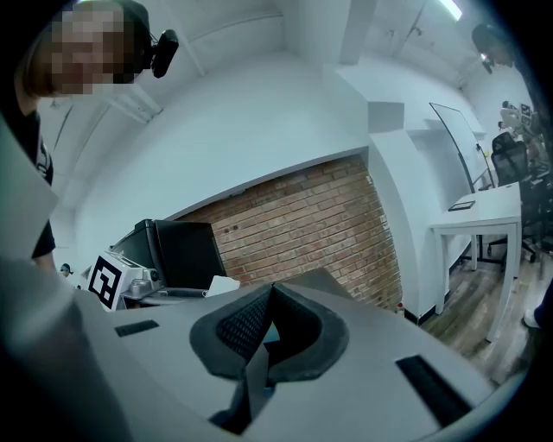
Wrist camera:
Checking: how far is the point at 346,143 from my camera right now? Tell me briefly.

It's roughly 74.8 cm from the lens.

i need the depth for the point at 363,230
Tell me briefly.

I'd say 81.7 cm.

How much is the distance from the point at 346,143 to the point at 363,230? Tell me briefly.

Straight line: 61.4 cm.

